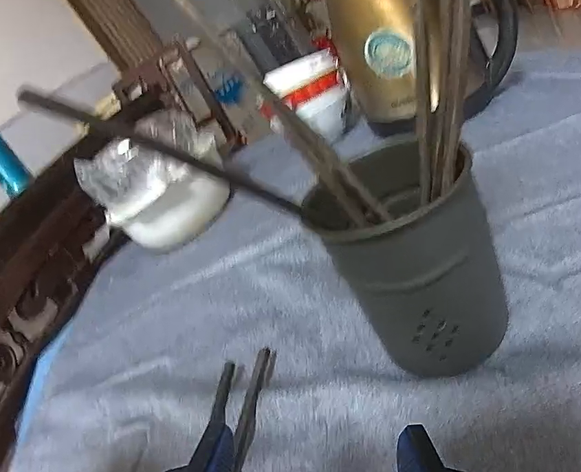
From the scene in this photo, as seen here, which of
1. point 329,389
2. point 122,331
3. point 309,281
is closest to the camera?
point 329,389

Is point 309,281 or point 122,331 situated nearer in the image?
point 309,281

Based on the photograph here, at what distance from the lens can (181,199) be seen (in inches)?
20.27

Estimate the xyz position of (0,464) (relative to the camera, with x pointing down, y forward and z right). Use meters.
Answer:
(0.286, 0.418, -0.410)

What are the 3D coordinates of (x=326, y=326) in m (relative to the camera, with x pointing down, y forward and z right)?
(0.061, 0.282, 0.024)

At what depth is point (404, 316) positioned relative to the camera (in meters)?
0.18

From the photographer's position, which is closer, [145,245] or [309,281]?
[309,281]

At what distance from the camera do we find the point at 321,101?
50.6 cm

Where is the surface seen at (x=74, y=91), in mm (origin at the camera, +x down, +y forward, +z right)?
(-851, 2043, -1180)

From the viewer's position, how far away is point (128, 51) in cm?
250.5

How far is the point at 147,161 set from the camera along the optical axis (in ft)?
1.63

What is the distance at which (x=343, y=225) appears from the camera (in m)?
0.20

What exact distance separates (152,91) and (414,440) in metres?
1.01

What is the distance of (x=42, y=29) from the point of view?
1912 mm

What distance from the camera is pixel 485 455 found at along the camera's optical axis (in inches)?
6.13

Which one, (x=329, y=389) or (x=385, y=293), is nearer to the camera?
(x=385, y=293)

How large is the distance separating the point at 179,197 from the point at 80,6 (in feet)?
8.43

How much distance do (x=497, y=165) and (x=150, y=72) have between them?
159.6 cm

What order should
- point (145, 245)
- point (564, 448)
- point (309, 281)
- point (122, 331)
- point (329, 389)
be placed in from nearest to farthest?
point (564, 448), point (329, 389), point (309, 281), point (122, 331), point (145, 245)

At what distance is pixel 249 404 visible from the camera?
255 millimetres

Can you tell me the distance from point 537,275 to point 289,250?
22.2 centimetres

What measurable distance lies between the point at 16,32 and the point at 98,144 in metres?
1.76

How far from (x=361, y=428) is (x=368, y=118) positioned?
374 mm
